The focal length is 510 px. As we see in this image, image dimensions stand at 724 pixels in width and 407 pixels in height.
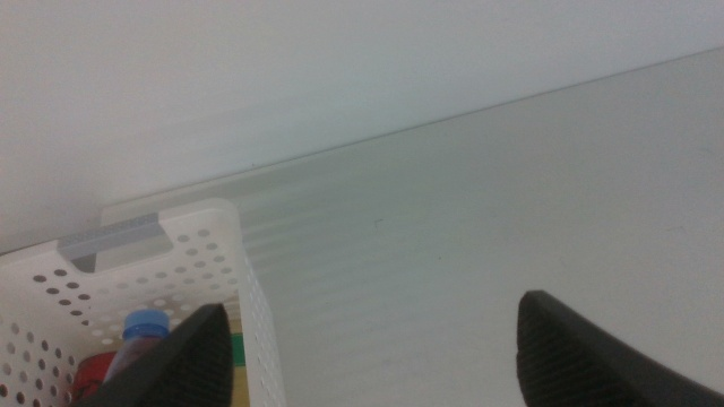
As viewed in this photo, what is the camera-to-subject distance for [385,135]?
2.022ft

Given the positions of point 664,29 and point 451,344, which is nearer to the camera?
point 451,344

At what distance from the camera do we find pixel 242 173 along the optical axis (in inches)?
23.93

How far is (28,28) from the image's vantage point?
0.421 metres

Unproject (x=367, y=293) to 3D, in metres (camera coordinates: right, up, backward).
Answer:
(0.003, -0.086, -0.484)

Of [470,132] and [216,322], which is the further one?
[470,132]

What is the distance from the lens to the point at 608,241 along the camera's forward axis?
478 mm

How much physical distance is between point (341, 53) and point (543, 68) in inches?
9.21

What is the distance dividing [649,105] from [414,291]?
35.2 centimetres

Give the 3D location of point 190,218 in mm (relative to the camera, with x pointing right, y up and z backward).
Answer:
(-123, -11, -365)

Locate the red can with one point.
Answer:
(97,373)

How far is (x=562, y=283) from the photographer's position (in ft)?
1.504

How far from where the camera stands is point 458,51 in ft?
1.755

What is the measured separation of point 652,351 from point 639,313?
0.033 m

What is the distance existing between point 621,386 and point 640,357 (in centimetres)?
1.2

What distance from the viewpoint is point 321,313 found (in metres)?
0.477

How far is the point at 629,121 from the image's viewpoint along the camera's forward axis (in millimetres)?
571

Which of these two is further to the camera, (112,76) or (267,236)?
(267,236)
